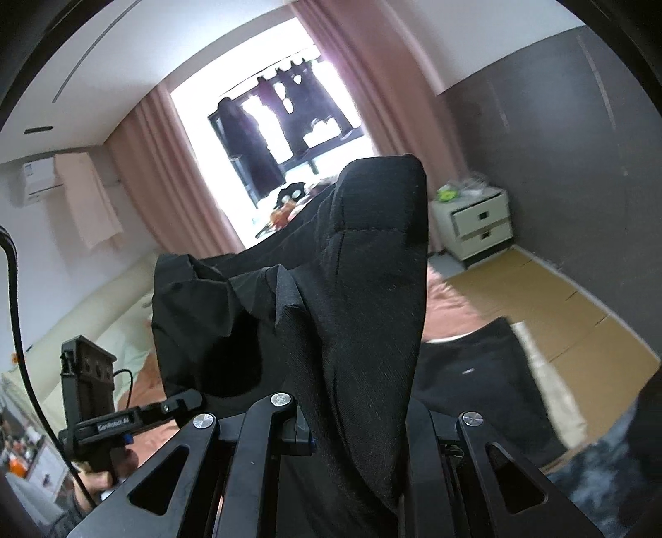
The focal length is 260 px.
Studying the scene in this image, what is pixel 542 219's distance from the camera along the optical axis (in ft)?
3.416

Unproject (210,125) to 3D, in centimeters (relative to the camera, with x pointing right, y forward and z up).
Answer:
(-137.6, 220.2, 176.2)

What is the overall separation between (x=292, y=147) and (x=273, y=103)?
0.454 meters

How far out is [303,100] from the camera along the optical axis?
5.603 ft

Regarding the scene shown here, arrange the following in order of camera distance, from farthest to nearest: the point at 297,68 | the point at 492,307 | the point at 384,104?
the point at 297,68 → the point at 384,104 → the point at 492,307

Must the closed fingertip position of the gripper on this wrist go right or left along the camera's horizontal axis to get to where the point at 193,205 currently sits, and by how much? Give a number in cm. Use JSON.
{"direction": "left", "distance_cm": 108.6}

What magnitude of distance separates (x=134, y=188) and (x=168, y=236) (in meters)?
0.580

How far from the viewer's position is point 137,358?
1244mm

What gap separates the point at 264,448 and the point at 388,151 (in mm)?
1777

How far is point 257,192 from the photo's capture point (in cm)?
203.7

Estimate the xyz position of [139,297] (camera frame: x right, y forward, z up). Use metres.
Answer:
(-1.540, 1.594, -0.103)

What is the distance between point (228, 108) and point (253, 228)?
1251 mm

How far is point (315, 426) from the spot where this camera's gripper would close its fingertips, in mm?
55

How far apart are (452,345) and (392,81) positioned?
1759 millimetres

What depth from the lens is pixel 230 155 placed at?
1870mm

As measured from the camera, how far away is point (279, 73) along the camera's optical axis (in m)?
1.609

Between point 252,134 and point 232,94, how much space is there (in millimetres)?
578

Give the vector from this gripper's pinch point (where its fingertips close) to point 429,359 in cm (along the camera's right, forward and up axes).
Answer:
(15.7, 26.6, -8.8)

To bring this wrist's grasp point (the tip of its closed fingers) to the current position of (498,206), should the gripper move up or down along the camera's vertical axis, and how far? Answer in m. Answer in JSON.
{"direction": "up", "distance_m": 0.513}

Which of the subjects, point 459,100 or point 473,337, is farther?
point 459,100

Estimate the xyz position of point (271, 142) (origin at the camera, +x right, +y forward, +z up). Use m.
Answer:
(-0.616, 2.180, 1.379)

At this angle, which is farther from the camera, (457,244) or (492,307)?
(457,244)

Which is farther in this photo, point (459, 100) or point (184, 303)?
point (459, 100)

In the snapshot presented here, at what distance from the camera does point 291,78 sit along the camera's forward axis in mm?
1620

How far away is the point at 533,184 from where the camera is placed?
99.2 centimetres

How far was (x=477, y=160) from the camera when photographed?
1.440 meters

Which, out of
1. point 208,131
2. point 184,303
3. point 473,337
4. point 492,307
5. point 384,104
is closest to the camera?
point 184,303
